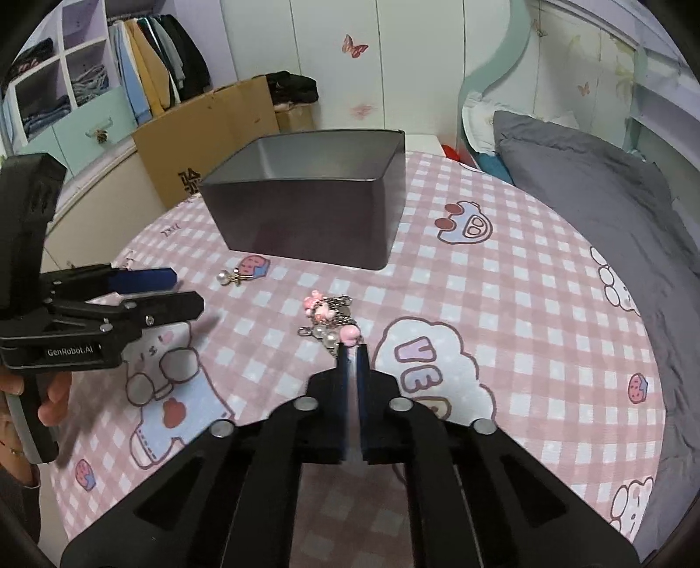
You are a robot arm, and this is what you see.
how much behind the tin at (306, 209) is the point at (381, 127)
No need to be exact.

41 inches

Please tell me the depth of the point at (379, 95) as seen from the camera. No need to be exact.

42 inches

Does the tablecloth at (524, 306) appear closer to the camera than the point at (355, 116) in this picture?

Yes

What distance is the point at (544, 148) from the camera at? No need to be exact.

29 inches

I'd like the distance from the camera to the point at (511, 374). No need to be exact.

5 inches

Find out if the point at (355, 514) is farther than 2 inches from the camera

Yes

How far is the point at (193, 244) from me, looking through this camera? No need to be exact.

9 inches

